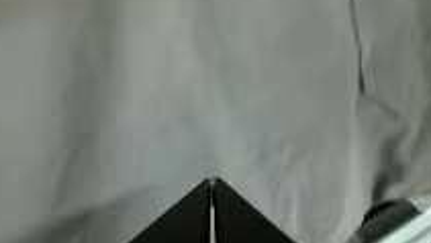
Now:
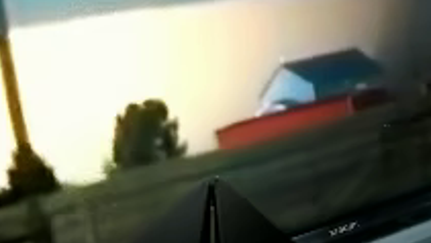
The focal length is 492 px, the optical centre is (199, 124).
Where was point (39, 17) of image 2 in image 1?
out of view
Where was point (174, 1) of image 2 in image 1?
out of view
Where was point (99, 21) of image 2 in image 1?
out of view
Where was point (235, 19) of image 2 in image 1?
out of view
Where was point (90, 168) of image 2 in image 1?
out of view
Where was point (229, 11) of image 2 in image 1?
out of view
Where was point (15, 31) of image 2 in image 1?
out of view
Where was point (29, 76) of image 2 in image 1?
out of view
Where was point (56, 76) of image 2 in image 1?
out of view
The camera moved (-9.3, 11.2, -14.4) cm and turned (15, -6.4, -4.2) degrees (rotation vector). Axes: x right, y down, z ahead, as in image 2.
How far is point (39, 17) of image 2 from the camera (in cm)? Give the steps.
Same point in image 1: out of view, so can't triangulate
Depth ≈ 28.9 cm
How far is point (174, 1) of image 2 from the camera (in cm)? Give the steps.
Same point in image 1: out of view, so can't triangulate
Depth ≈ 31.5 cm
